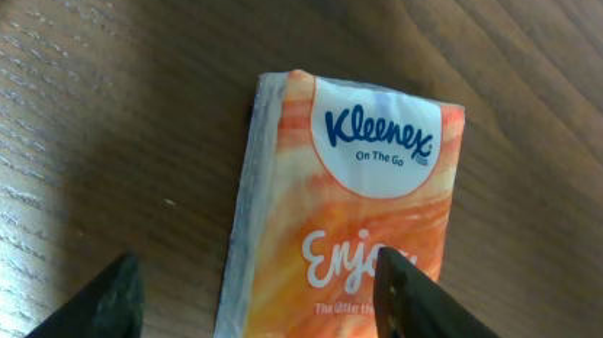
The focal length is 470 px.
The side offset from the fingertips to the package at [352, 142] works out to 2.3 cm right.
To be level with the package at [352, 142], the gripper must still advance 2.3 cm.
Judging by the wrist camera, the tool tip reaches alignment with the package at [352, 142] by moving up.
